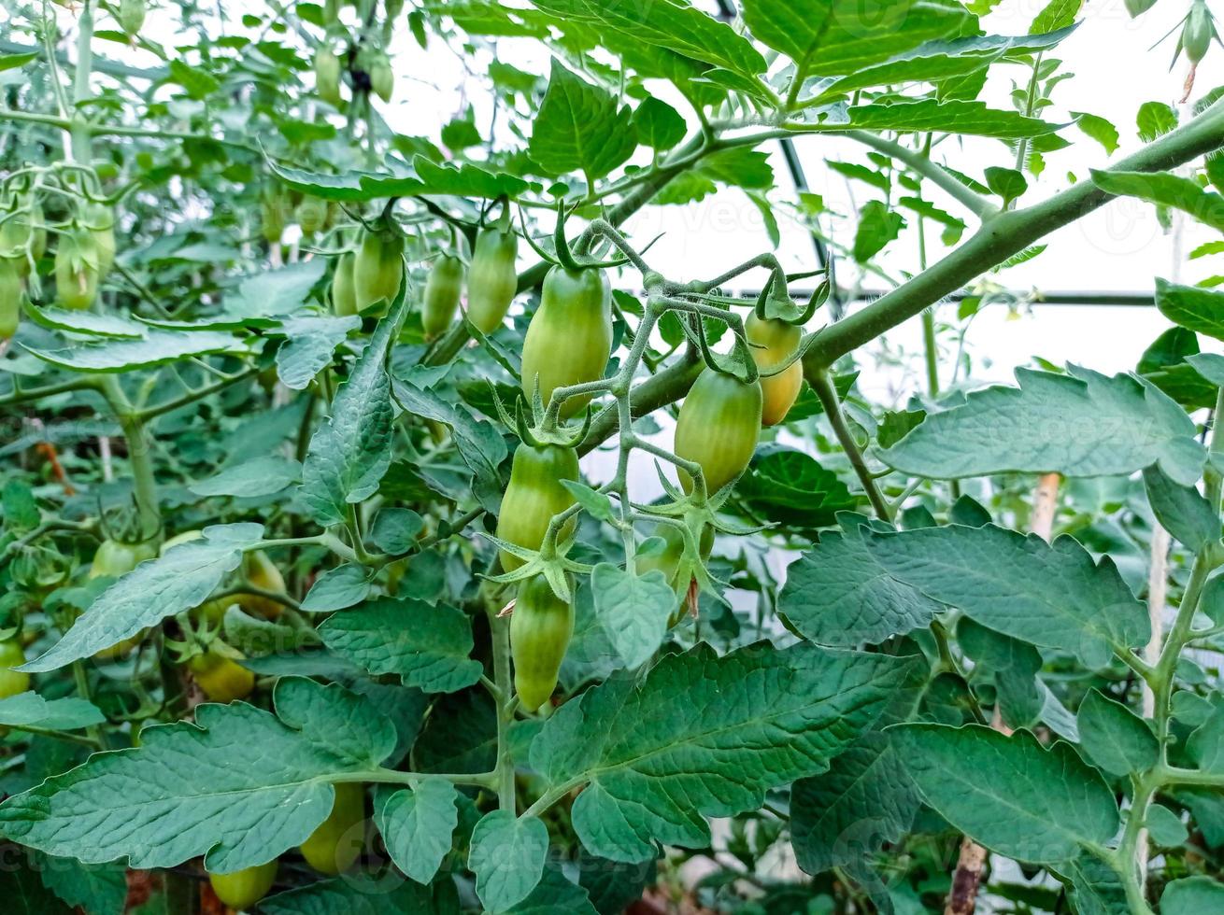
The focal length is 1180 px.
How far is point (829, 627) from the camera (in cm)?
35.8
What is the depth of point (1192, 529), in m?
0.321
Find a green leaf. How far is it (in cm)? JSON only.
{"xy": [704, 740], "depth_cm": 32.1}
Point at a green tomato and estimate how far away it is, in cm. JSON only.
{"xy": [568, 334], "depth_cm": 33.4}
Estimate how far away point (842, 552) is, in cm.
37.6
